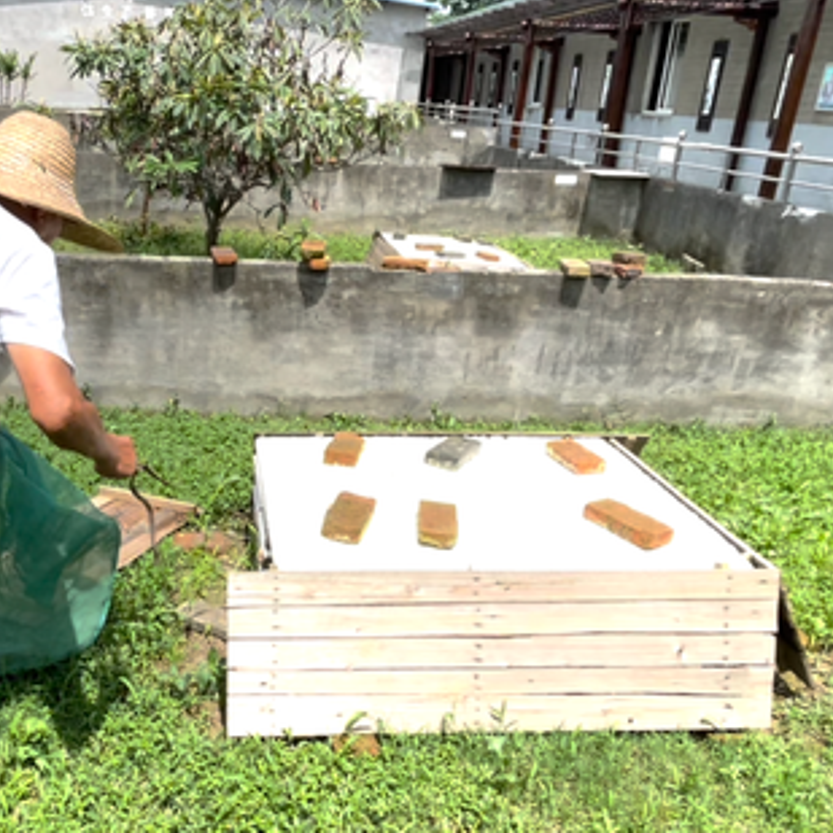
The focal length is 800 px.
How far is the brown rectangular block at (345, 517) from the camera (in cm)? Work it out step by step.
Opposite edges: (357, 493), (337, 542)
Physical size ≈ 18.6 cm
Size in the image = sqrt((357 - 337)^2 + (542 - 493)^2) = 53 px
Distance from the camera = focal length * physical size / size in the image = 800 * 18.6 / 53 = 280.8 cm
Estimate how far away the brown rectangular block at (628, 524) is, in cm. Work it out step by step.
Opposite edges: (587, 503), (668, 544)
Physical size ≈ 32.6 cm
Size in the image = sqrt((668 - 587)^2 + (544 - 503)^2) = 91 px
Distance from the camera = focal length * physical size / size in the image = 800 * 32.6 / 91 = 286.6 cm
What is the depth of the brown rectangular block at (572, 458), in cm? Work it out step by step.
Opposite edges: (551, 441), (598, 473)
Physical size ≈ 24.0 cm
Size in the image = sqrt((598 - 551)^2 + (473 - 441)^2) = 57 px
Distance from the camera = focal length * physical size / size in the image = 800 * 24.0 / 57 = 336.8 cm
